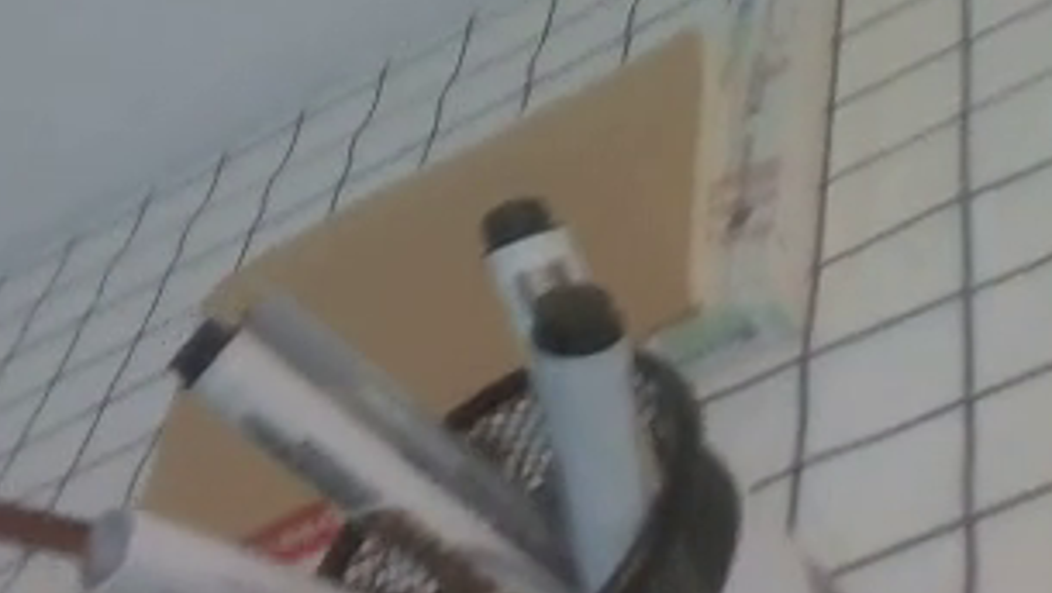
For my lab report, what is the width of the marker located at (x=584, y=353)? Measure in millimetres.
15
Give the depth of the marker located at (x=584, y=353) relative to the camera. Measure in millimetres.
324
